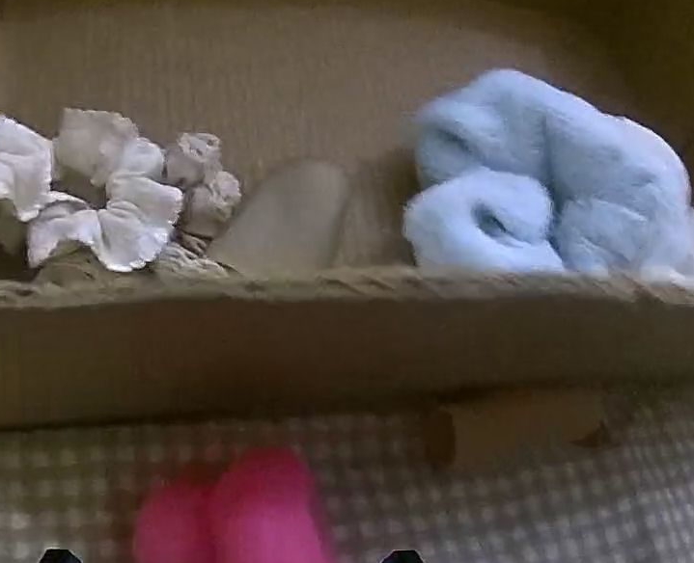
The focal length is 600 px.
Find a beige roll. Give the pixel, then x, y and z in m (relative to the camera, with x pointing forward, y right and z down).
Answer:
[287,221], at (0.160, -0.016, -0.016)

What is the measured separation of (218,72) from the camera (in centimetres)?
19.1

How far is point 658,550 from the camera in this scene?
14.7 centimetres

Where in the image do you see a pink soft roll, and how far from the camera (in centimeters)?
[251, 561], 10.0 centimeters

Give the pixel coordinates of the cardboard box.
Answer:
(287,351)

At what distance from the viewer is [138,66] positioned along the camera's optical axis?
0.185 m

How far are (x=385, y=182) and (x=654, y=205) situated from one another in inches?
3.26

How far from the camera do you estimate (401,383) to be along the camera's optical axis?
0.120 metres

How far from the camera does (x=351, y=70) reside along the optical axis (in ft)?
0.675

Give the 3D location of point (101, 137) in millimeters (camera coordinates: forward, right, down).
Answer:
(138, -59, -39)

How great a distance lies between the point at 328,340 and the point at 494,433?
84 mm

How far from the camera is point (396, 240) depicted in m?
0.178

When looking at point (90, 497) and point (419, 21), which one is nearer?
point (90, 497)

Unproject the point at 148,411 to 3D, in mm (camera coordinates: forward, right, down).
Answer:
(123, -44, 28)

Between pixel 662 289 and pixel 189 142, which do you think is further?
pixel 189 142

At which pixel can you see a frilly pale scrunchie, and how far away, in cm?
(68, 201), 13.4 cm

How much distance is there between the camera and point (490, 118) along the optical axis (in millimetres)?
166

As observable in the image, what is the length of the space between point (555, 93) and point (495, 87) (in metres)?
0.018

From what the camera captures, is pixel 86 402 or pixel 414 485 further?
pixel 414 485

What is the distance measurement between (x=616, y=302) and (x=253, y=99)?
0.146 m

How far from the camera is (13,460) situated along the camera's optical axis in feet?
0.405
